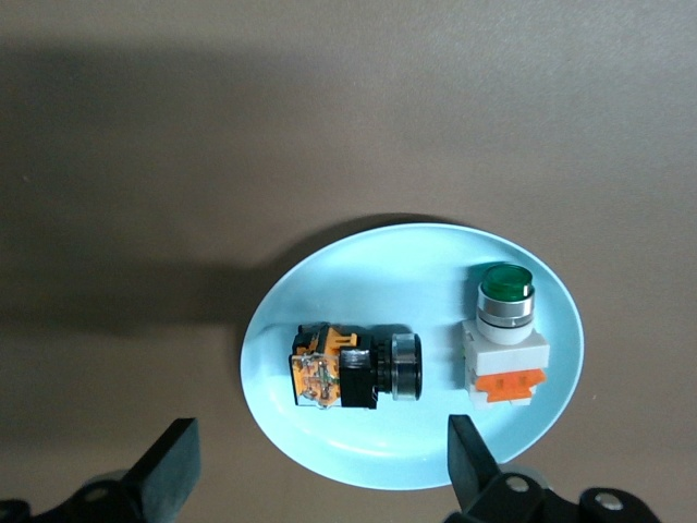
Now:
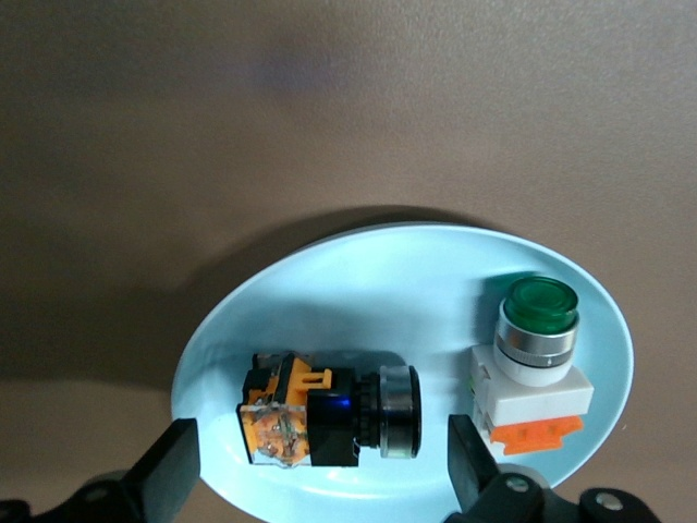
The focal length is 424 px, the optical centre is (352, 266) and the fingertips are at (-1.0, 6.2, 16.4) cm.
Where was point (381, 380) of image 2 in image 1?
[393, 343]
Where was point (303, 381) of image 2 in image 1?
[336, 342]
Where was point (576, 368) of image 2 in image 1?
[538, 332]
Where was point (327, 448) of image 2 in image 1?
[353, 392]
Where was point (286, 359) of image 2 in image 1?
[323, 328]
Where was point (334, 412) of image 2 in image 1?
[358, 363]
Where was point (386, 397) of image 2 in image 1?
[396, 353]
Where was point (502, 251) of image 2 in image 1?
[479, 245]
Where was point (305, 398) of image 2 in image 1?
[337, 353]
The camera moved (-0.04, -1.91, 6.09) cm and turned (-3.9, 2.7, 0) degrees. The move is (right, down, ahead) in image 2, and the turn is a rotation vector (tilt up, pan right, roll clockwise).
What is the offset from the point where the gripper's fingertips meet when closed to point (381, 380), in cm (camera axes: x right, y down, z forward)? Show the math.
Same point in image 1: (393, 343)
Lens distortion: small
Without the rotation = (393, 343) rotated by (3.9, -2.7, 0) degrees = (373, 313)
Parallax in y = 313 − 380 = -67 px
Pixels from centre = 313 − 266 = 47 px
Depth = (focal length × move down − pixels from centre × move ahead) / parallax = (424 × (-1.91) − 47 × 6.09) / (-67) = (-809.84 − 286.23) / (-67) = -1096.07 / (-67) = 16.4 cm
Right of the camera = (x − centre x) × depth / focal length = (381 − 352) × 16.4 / 424 = 1.1 cm
Down from the camera = (y − centre y) × depth / focal length = (380 − 266) × 16.4 / 424 = 4.4 cm
Offset = (right, down, depth) − fingertips = (1.1, 4.4, 16.4) − (-1.0, 6.2, 16.4) = (2.1, -1.8, 0.0) cm
Between the fingers? maybe
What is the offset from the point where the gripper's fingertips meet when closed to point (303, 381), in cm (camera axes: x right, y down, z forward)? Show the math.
Same point in image 1: (336, 342)
Lens distortion: small
Without the rotation = (336, 342) rotated by (3.9, -2.7, 0) degrees = (316, 313)
Parallax in y = 313 − 381 = -68 px
Pixels from centre = 313 − 266 = 47 px
Depth = (focal length × move down − pixels from centre × move ahead) / parallax = (424 × (-1.91) − 47 × 6.09) / (-68) = (-809.84 − 286.23) / (-68) = -1096.07 / (-68) = 16.1 cm
Right of the camera = (x − centre x) × depth / focal length = (303 − 352) × 16.1 / 424 = -1.9 cm
Down from the camera = (y − centre y) × depth / focal length = (381 − 266) × 16.1 / 424 = 4.4 cm
Offset = (right, down, depth) − fingertips = (-1.9, 4.4, 16.1) − (-1.0, 6.2, 16.4) = (-0.9, -1.8, -0.3) cm
Between the fingers? no
